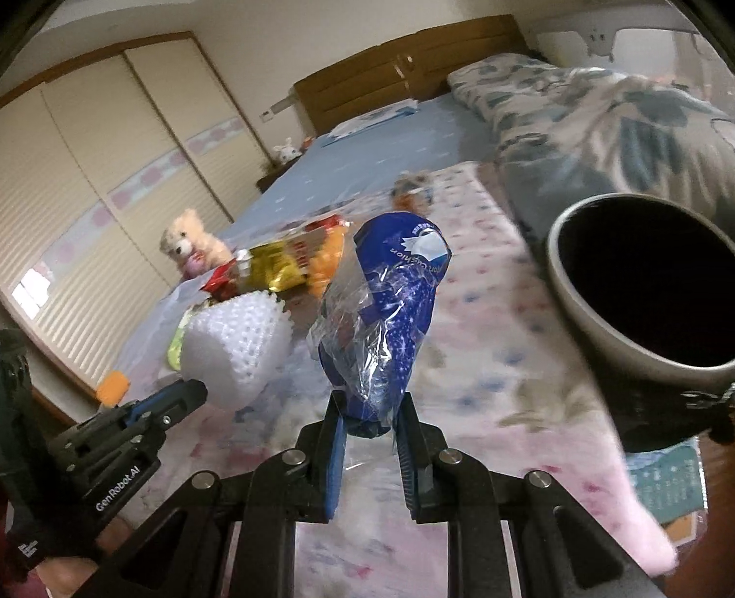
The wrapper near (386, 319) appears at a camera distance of 0.106m.
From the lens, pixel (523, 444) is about 0.123m away.
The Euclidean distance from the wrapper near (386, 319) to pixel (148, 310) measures 1.733m.
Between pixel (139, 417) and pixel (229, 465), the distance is 0.100m.
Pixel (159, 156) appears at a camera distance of 1.470m.
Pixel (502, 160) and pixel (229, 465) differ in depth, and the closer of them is pixel (229, 465).
